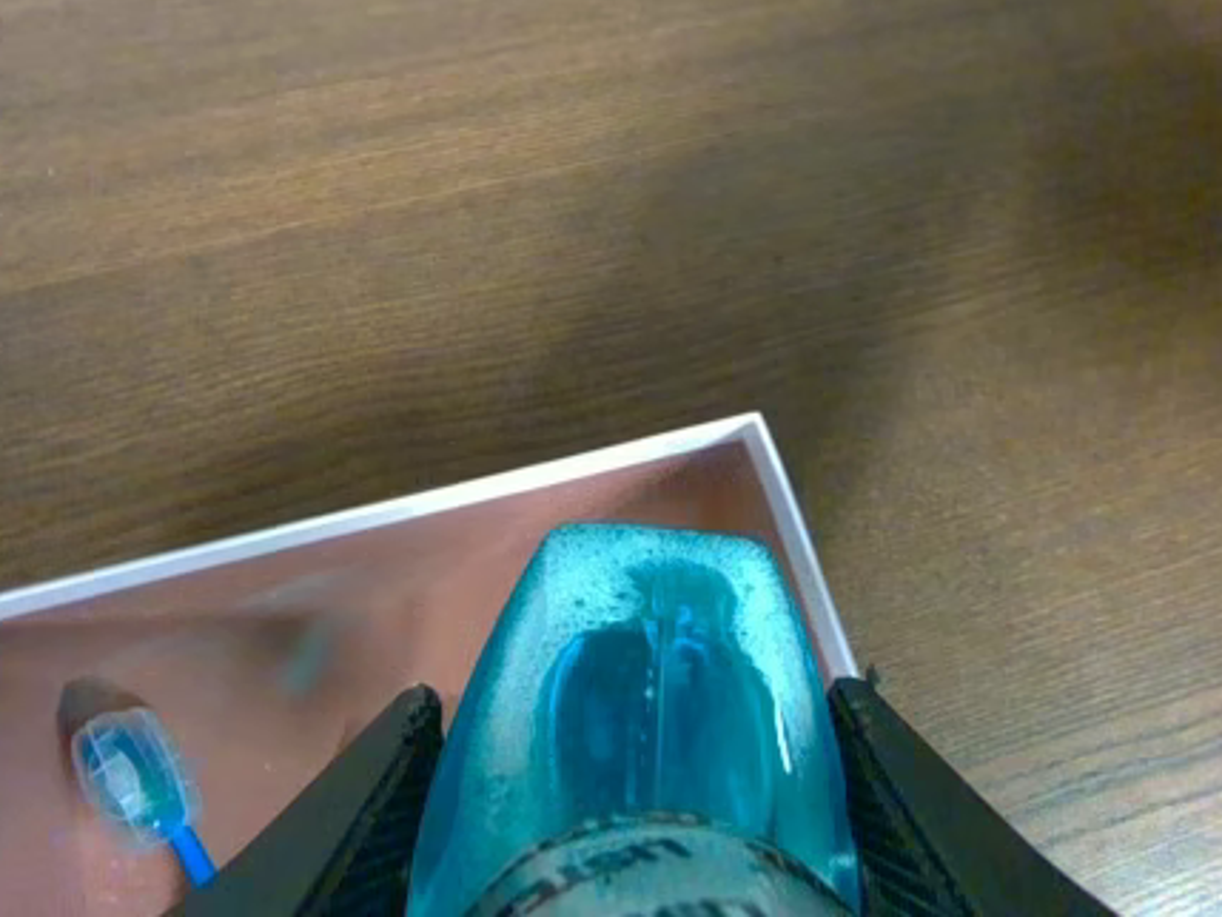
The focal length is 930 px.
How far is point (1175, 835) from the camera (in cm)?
28.5
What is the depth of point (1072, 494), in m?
0.326
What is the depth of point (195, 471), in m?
0.291
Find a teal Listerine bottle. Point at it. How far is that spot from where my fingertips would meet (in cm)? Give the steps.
Where the fingertips would meet: pixel (634, 733), depth: about 9.5 cm
Teal Listerine bottle: pixel (636, 787), depth: about 7.6 cm
Forward = object depth - fingertip depth = 7.6 - 9.5 = -1.9 cm
Right of the fingertips: about 0.0 cm
Down from the fingertips: about -0.2 cm
Straight-line distance = sqrt(forward^2 + right^2 + down^2) = sqrt((-1.9)^2 + 0.0^2 + (-0.2)^2) = 1.9 cm
